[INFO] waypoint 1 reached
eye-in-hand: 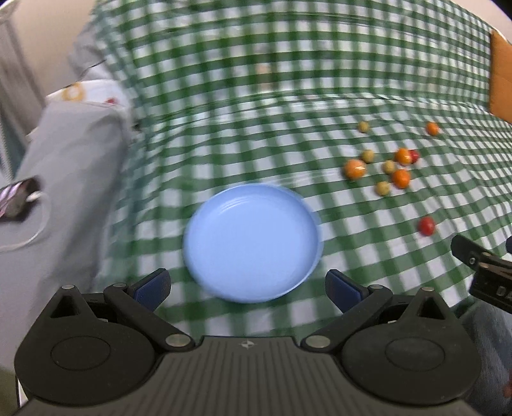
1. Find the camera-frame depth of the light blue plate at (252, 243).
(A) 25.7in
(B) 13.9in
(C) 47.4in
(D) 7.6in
B
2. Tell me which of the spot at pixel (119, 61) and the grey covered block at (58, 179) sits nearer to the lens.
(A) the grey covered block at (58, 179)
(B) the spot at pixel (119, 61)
A
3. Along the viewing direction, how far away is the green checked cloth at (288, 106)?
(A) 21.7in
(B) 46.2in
A
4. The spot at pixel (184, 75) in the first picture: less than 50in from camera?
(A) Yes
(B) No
A
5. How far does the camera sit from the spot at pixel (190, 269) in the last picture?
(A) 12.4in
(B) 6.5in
A
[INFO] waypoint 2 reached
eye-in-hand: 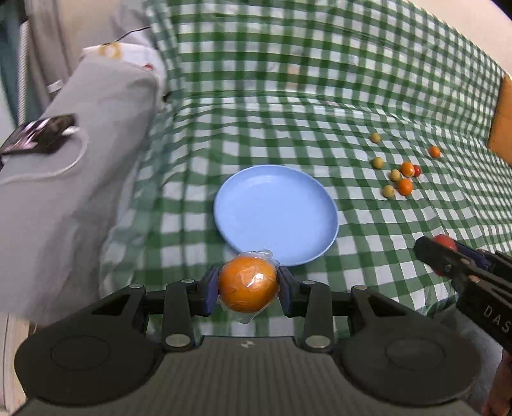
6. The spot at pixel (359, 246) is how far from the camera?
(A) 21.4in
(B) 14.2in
B
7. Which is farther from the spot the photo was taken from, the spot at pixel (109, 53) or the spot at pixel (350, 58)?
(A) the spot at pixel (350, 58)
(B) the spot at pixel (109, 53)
A
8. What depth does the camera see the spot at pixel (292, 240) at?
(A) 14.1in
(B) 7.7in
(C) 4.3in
A
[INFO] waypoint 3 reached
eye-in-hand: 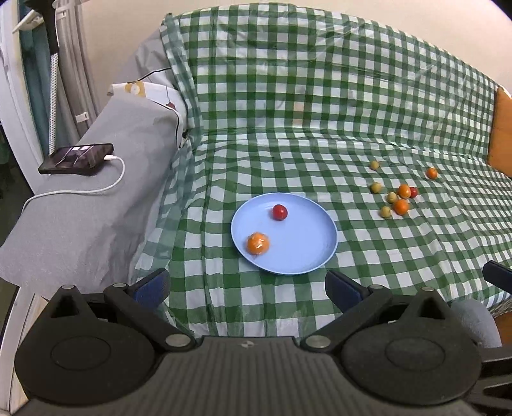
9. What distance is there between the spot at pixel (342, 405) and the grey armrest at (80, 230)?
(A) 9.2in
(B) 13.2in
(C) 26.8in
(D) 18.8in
B
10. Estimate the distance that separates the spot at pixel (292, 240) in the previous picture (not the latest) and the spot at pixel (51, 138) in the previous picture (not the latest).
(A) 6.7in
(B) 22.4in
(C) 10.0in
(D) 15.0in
D
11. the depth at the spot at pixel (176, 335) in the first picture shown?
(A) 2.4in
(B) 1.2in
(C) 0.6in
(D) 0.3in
A
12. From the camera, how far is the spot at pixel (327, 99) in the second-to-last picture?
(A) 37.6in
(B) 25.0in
B
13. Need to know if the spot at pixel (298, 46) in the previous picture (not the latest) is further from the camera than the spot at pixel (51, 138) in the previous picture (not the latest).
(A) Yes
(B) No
A
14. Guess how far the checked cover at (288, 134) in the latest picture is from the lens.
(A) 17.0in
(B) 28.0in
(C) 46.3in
B
